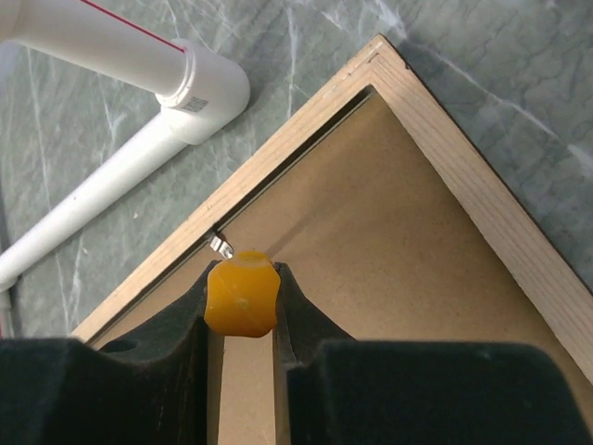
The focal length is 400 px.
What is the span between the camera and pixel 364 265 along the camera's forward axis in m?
0.179

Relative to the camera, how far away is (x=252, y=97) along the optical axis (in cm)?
22.6

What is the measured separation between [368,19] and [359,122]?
52 millimetres

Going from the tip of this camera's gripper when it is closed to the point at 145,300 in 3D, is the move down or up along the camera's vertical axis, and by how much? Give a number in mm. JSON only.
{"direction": "down", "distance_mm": 34}

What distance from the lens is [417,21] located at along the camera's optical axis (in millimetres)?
176

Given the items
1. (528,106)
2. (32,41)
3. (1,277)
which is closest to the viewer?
(32,41)

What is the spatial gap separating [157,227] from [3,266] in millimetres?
208

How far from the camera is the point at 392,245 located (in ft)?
0.563

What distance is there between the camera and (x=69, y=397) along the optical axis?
0.033 m

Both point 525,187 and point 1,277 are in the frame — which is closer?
point 525,187

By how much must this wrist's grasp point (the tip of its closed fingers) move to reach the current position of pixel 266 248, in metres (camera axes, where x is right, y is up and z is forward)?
(0.001, 0.004, 0.059)

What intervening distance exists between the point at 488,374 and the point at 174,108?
19.0 centimetres

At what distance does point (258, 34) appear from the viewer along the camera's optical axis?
0.737ft

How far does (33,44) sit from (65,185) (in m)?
0.243

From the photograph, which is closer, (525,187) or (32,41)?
(32,41)

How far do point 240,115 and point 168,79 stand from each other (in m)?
0.059

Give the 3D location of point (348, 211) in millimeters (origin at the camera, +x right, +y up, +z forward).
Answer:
(23, 5, 183)

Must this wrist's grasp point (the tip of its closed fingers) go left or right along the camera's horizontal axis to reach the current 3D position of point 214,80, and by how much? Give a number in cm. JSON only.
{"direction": "left", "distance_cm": 2.3}

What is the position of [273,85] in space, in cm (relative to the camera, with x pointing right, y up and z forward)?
(-1.3, 7.4, 21.8)

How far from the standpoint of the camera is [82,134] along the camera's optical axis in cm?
32.9

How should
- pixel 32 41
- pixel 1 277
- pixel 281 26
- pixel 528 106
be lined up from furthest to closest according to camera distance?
pixel 1 277, pixel 281 26, pixel 528 106, pixel 32 41

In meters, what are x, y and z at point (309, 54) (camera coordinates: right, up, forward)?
(0.006, 0.086, 0.206)

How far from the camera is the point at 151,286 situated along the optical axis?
251 mm

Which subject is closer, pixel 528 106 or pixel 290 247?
pixel 528 106

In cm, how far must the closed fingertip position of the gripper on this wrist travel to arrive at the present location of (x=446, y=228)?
7.7

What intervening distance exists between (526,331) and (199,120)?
172 mm

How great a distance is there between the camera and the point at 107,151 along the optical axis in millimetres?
307
